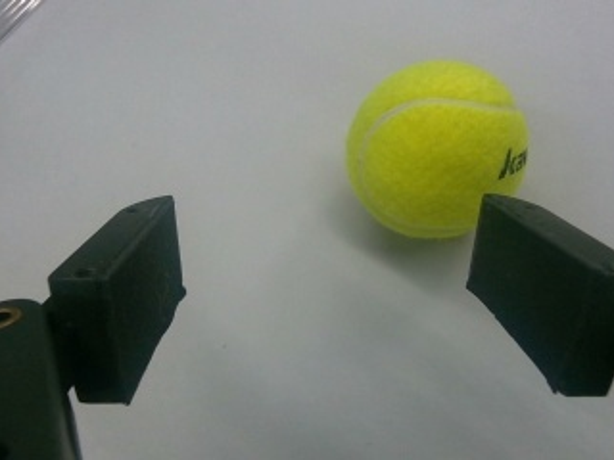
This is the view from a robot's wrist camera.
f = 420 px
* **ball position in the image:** (438, 146)
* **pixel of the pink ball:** can't see any pink ball
